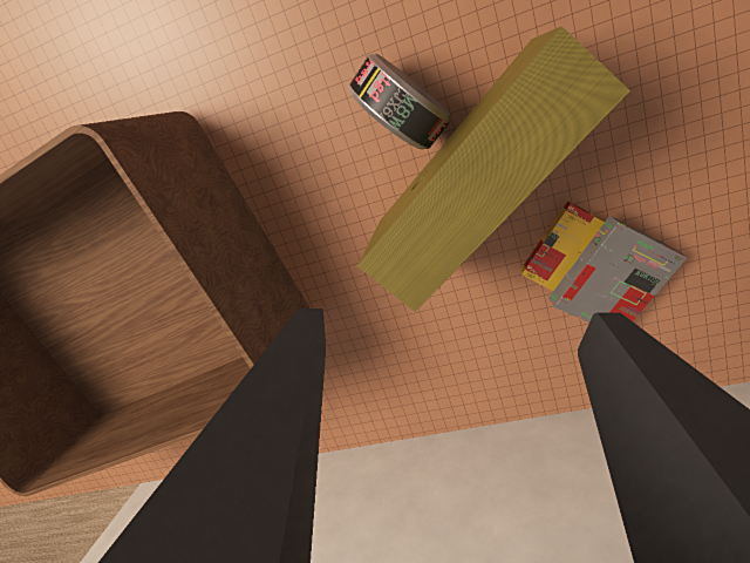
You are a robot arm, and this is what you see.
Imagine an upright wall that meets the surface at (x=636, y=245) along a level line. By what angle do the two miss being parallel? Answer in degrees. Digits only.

79

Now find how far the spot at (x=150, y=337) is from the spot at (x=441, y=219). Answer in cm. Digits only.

41.4

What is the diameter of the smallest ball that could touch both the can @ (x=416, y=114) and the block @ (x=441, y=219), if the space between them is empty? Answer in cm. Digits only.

1.0

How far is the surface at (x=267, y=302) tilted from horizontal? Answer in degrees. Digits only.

90

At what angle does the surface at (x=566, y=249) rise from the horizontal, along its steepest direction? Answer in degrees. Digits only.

0

